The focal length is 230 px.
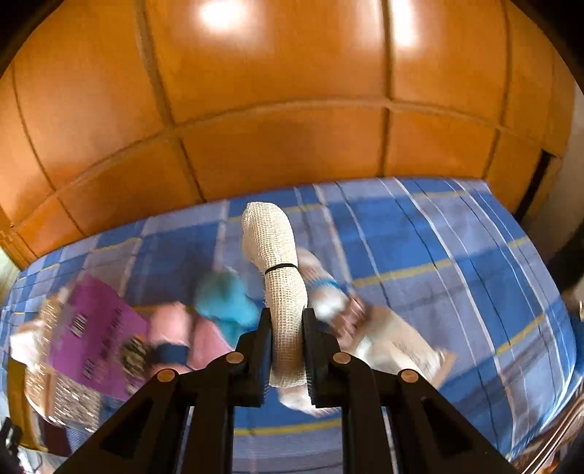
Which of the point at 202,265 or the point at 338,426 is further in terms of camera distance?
the point at 202,265

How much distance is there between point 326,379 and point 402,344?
0.455 ft

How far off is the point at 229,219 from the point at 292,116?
0.200m

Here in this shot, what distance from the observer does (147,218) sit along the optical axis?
0.397 meters

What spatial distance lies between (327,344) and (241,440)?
0.174m

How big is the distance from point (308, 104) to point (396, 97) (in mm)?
162

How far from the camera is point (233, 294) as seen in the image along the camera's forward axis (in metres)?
0.206

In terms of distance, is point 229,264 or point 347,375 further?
point 229,264

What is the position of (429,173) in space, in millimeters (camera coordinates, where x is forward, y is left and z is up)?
(406, -318, 182)

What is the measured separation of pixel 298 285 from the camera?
11.3 centimetres

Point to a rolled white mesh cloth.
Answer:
(274, 236)

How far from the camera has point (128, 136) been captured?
28.7cm

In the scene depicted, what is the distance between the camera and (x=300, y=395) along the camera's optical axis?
0.154 metres

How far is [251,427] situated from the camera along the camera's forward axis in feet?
0.564

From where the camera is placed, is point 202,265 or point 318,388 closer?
point 318,388

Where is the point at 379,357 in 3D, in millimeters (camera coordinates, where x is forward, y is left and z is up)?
(174, -83, -92)

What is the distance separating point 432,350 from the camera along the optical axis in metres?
0.168

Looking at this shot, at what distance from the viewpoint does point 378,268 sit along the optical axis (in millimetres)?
268
